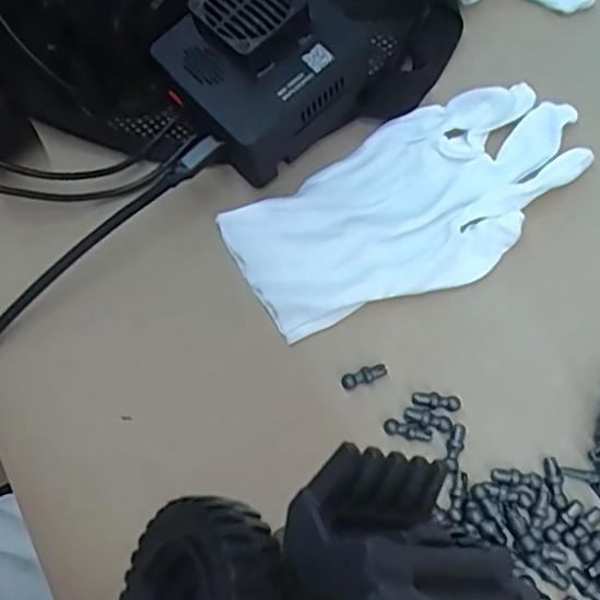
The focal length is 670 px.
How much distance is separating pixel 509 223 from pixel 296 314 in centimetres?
11.3

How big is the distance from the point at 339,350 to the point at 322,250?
47 mm

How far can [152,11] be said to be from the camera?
32.7 centimetres

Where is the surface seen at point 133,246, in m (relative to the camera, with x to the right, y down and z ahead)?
(-0.079, -0.026, 0.318)

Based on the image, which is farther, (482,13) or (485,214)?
(482,13)

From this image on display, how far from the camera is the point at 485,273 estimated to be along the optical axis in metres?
0.318

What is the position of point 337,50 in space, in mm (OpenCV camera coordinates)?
(17, -115, 310)

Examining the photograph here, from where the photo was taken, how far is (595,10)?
38.8 centimetres

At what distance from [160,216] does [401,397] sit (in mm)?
142

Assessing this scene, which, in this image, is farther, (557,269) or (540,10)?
(540,10)

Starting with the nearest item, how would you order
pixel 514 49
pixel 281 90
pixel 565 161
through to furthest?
pixel 281 90, pixel 565 161, pixel 514 49

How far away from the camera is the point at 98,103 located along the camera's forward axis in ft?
1.082

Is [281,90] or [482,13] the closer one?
[281,90]

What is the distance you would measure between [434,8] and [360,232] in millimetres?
146

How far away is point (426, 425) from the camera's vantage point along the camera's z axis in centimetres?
29.1

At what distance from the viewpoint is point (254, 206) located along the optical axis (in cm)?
31.5

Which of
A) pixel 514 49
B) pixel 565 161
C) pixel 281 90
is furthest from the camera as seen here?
pixel 514 49

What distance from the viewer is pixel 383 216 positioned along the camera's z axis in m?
0.324

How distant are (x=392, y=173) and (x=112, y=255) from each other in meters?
0.144

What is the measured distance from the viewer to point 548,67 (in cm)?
36.7

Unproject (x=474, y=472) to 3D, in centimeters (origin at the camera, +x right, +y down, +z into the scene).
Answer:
(7.4, 7.3, 28.4)

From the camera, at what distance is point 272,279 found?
30.9 cm
